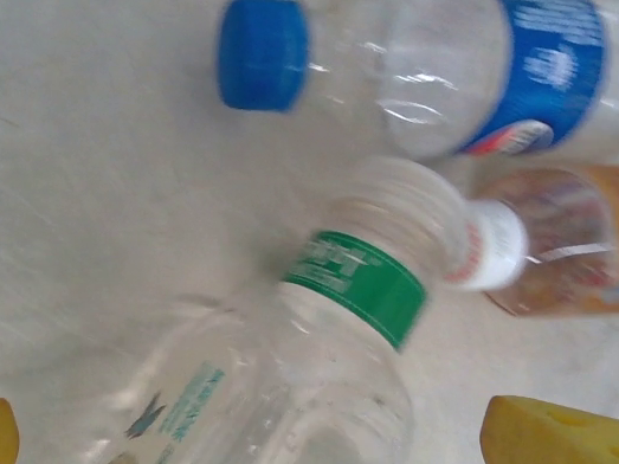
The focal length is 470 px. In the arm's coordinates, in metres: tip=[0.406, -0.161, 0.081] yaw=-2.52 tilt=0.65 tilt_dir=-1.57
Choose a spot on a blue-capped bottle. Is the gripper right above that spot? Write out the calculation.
Blue-capped bottle: pixel (440, 62)
Where the gripper would land: (173, 371)
Error right in the image ≈ 0.061 m
Error up in the image ≈ 0.088 m
Image right, in the arm's axes = (cos(yaw), sin(yaw)) = (cos(-2.52), sin(-2.52)) = (-0.813, -0.582)
Image up, in the arm's axes = (-sin(yaw), cos(yaw)) = (0.582, -0.813)
Move = error right × image right + error up × image up = 0.061 × (-0.813, -0.582) + 0.088 × (0.582, -0.813) = (0.002, -0.107) m
Target = tip + move = (0.406, -0.161) + (0.002, -0.107) = (0.408, -0.268) m
Distance to move = √(0.002² + (-0.107)²) = 0.107 m
Lined up (within 0.02 m)? 0.107 ≥ 0.02, so no
